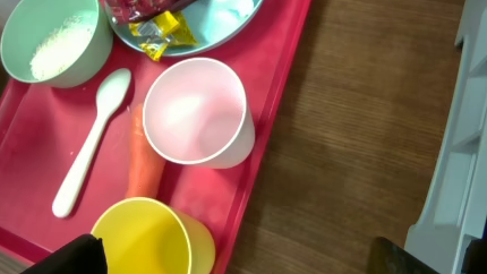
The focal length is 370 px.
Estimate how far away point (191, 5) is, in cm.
37.7
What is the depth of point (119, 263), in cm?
26.3
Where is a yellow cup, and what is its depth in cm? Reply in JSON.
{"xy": [156, 240], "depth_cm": 29.8}
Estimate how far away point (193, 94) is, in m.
0.301
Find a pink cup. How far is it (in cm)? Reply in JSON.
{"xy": [196, 113], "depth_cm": 32.3}
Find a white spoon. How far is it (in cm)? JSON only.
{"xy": [116, 84], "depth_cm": 37.1}
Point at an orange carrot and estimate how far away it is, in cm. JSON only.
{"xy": [146, 160], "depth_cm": 31.2}
